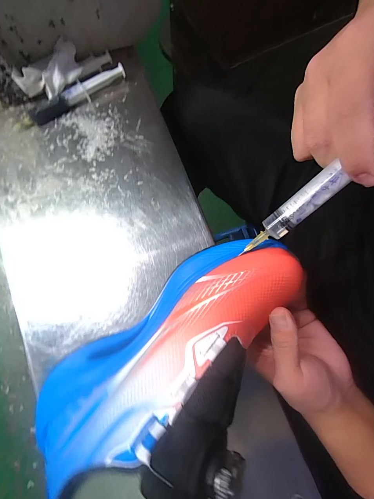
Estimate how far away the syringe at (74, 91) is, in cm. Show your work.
Edges: (22, 125), (124, 69)
Actual span ≈ 15.1 cm
Span in pixels = √((124 − 22)² + (125 − 69)²) = 116 px
Focal length ≈ 250 px
Depth = focal length × actual span / span in pixels = 250 × 15.1 / 116 = 32.5 cm
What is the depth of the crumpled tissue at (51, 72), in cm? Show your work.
Edges: (16, 85), (75, 47)
Actual span ≈ 8.7 cm
Span in pixels = √((75 − 16)² + (85 − 47)²) = 70 px
Depth = focal length × actual span / span in pixels = 250 × 8.7 / 70 = 31.1 cm
